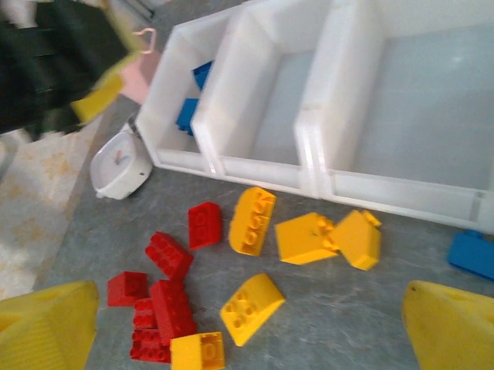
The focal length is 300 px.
Expressed in the hand's own frame, the displacement to the yellow brick at <258, 298> is 7 mm right, 137 mm down and 126 mm forward.
From the end effector fingertips to the blue lego at <471, 252> it is 157 mm.
